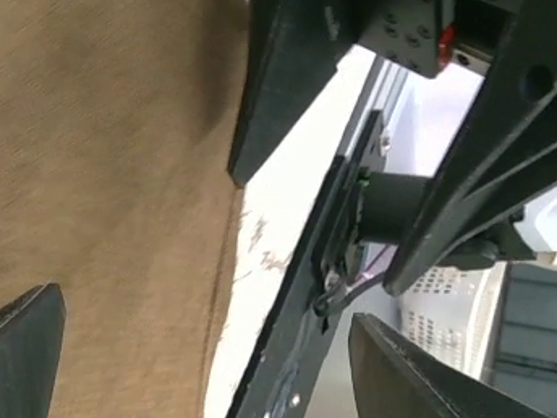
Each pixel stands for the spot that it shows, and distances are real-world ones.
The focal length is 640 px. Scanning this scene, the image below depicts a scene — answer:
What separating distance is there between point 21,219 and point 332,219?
34.9cm

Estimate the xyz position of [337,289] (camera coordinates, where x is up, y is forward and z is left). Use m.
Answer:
(-0.067, 0.528, -0.048)

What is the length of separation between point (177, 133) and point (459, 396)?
0.19m

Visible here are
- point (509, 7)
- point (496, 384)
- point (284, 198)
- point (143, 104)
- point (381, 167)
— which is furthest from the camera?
point (496, 384)

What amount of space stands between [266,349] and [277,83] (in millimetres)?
225

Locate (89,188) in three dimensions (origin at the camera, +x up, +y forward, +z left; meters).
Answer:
(0.007, 0.212, 0.064)

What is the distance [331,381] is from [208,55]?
15.45 inches

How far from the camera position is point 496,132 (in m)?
0.18

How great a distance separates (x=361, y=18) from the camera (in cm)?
25.3

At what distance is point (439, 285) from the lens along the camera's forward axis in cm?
86.3

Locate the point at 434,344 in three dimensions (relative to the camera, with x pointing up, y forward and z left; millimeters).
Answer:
(-185, 871, -212)

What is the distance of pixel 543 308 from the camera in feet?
8.79

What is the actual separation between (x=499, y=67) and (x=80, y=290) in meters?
0.15

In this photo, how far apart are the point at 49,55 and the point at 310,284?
0.34 m

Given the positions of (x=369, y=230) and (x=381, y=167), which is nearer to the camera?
(x=369, y=230)

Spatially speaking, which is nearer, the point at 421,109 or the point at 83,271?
the point at 83,271

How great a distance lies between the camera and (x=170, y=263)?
27.1 cm

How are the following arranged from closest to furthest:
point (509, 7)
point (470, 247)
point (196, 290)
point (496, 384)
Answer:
1. point (509, 7)
2. point (196, 290)
3. point (470, 247)
4. point (496, 384)

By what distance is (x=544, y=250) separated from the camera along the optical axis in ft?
1.55

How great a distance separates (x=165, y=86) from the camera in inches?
9.73

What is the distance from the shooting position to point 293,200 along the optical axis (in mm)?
429

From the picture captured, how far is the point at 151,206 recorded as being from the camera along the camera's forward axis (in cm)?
25.1

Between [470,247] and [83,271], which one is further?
[470,247]
